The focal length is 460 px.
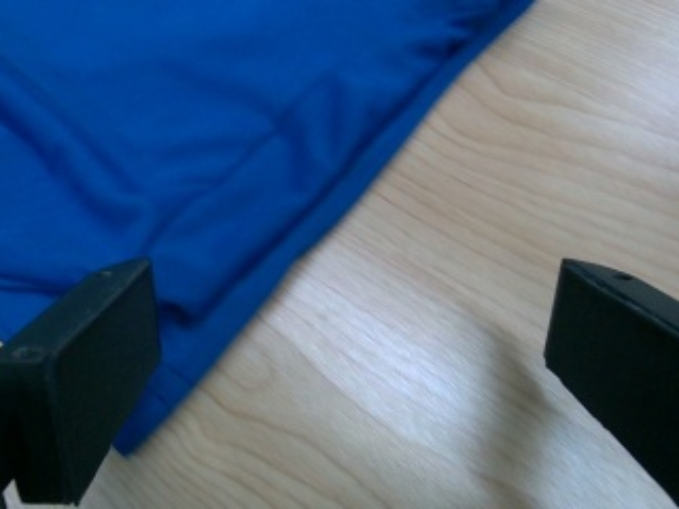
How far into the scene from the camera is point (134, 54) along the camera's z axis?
0.161 meters

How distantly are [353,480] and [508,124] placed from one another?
115 millimetres

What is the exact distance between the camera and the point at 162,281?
115mm

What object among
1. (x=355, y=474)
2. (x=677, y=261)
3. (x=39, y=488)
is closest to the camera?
(x=39, y=488)

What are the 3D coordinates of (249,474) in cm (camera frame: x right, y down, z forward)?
(-2.0, 4.8, 9.9)

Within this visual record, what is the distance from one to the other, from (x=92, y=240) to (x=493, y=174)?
116 millimetres

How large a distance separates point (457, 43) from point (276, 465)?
0.146 metres

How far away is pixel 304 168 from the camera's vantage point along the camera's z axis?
0.135 meters

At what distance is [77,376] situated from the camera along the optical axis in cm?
6.2

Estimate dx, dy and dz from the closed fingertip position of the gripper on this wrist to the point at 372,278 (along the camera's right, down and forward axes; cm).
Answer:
(0.7, 0.0, 1.0)

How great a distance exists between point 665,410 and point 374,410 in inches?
2.20

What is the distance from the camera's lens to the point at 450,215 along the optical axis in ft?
0.434

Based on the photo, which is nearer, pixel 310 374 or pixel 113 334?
pixel 113 334

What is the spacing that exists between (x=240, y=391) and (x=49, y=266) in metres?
0.060

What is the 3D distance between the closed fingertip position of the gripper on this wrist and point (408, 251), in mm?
23

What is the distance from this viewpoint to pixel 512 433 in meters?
0.105

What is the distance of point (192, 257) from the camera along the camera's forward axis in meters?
0.119

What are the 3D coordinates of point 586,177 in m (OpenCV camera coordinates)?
(0.072, -0.023, 0.140)

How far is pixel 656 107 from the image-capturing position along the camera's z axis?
0.155 m

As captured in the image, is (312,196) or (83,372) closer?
(83,372)

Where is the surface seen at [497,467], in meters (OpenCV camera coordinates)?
(0.034, 0.046, 0.101)

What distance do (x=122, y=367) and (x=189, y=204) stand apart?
0.066m

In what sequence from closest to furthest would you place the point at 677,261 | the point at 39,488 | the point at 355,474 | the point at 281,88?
the point at 39,488 → the point at 355,474 → the point at 677,261 → the point at 281,88

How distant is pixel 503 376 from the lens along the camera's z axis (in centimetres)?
11.1

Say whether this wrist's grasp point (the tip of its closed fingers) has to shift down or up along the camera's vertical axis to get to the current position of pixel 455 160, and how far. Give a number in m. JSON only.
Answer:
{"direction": "up", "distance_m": 0.035}

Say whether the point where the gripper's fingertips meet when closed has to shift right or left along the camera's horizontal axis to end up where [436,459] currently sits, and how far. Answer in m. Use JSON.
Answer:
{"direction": "right", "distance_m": 0.019}

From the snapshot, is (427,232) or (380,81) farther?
(380,81)
